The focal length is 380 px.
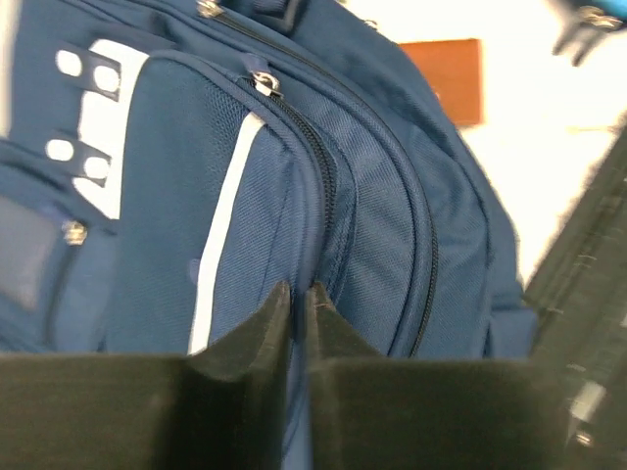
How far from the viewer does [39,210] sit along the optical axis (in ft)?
1.015

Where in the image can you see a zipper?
[322, 186]

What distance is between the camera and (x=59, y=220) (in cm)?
30.5

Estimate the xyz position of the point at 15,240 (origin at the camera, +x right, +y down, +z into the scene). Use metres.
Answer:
(-0.246, -0.002, 0.313)

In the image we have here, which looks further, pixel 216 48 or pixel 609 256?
pixel 609 256

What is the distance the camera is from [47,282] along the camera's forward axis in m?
0.308

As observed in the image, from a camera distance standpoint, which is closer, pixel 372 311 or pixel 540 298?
pixel 372 311

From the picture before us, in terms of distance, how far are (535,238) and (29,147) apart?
436 millimetres

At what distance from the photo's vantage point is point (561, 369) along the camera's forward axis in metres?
0.340

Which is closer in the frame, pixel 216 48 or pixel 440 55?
pixel 216 48

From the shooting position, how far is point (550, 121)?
1.128ft

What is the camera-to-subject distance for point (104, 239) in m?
0.295

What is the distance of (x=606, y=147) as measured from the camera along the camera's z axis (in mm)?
339

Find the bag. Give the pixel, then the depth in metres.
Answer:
(196, 196), 0.183 metres

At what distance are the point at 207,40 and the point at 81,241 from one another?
0.596 ft

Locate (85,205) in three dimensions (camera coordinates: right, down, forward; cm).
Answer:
(-18.0, -2.9, 29.8)

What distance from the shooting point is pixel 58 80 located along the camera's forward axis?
28.8cm

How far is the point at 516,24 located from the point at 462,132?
0.109m

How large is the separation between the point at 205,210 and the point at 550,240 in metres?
0.310
